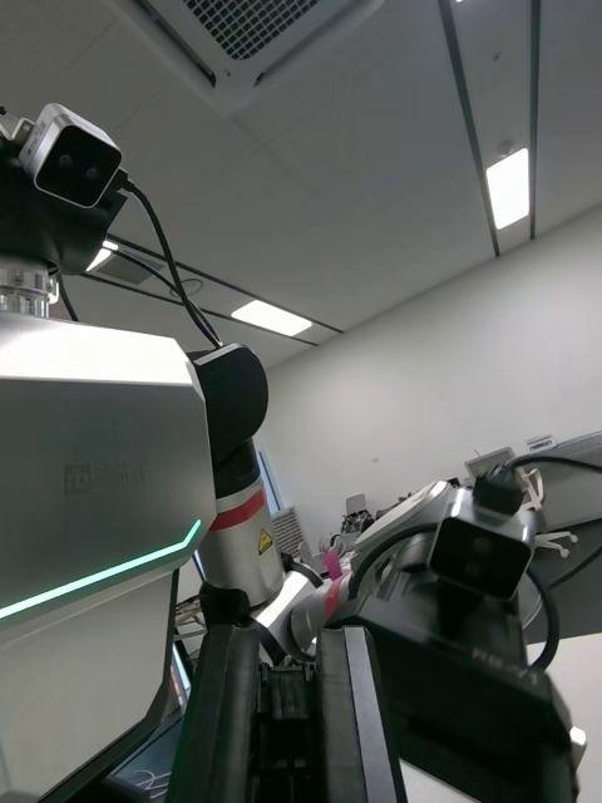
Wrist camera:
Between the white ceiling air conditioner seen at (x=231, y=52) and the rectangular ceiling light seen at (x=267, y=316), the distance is 271 cm.
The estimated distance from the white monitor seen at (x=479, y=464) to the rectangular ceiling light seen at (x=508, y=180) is 218 cm.
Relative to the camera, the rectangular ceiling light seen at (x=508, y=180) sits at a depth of 356 cm.
